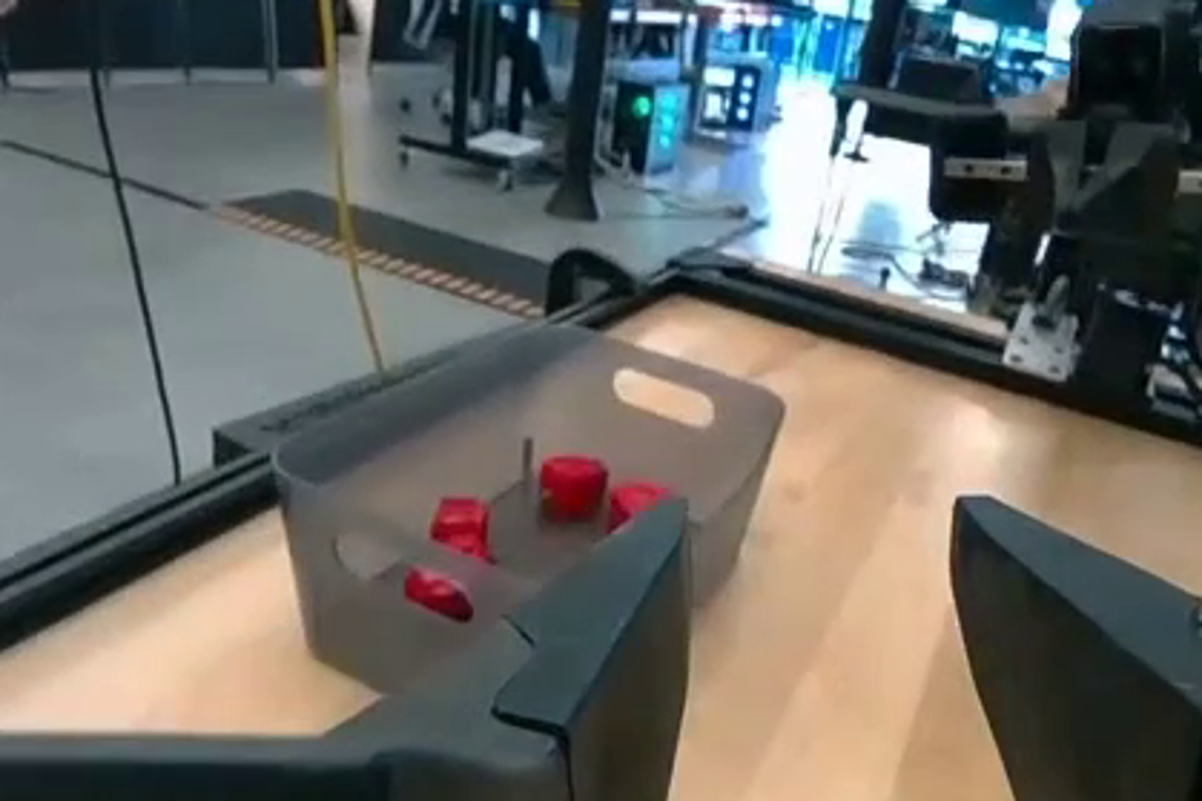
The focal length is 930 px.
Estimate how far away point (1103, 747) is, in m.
0.070
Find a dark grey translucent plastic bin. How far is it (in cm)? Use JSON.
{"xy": [557, 389], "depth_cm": 47.9}
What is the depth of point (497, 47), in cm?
453.9
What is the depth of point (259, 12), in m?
5.076
